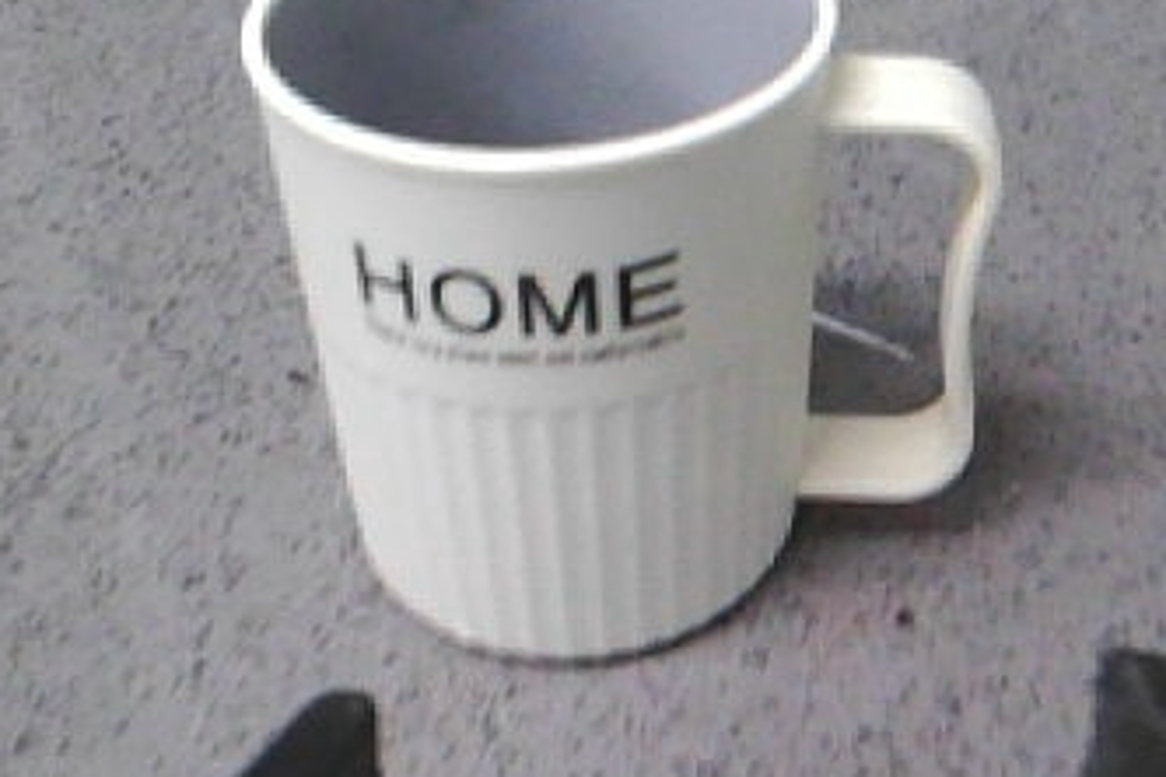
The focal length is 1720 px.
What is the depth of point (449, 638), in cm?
28.2
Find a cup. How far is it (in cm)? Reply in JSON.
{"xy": [547, 264], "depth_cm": 22.3}
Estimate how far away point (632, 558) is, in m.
0.263
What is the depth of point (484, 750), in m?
0.263
